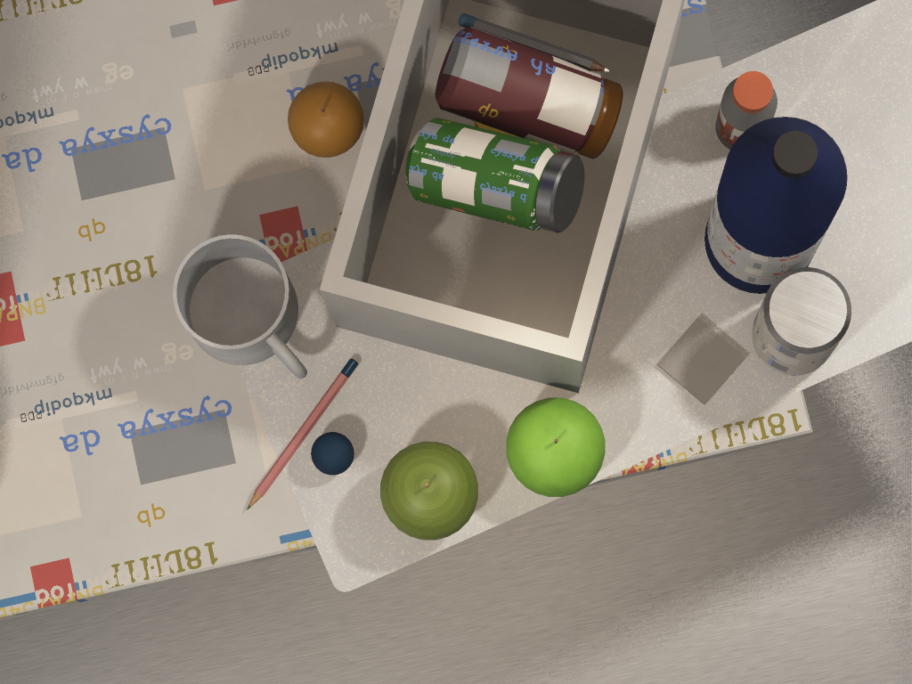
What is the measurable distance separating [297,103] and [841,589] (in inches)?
37.41

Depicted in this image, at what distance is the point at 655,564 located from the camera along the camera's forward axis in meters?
2.83

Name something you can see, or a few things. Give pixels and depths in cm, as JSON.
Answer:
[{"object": "pencil", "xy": [533, 43], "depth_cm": 208.1}, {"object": "bottle", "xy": [745, 106], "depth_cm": 207.8}]

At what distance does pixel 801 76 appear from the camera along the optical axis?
2.20m

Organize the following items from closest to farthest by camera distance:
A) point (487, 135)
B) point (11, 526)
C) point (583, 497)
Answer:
point (487, 135), point (11, 526), point (583, 497)

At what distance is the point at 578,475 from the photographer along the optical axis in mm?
2097

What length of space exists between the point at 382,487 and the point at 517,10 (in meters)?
0.41

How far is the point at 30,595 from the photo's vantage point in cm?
215.6

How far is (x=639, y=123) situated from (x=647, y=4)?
0.378 feet

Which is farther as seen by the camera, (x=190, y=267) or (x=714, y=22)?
(x=714, y=22)

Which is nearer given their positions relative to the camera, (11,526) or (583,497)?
(11,526)

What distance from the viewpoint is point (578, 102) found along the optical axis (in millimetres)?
2056

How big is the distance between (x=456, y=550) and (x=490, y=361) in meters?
0.74

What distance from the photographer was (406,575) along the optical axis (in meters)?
2.84

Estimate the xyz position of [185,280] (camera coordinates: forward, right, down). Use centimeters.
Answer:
(213.6, -21.1, -4.8)

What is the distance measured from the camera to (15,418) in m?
2.18

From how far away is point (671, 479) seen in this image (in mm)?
2844

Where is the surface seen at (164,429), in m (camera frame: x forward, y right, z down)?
(2.173, -0.232, 0.070)
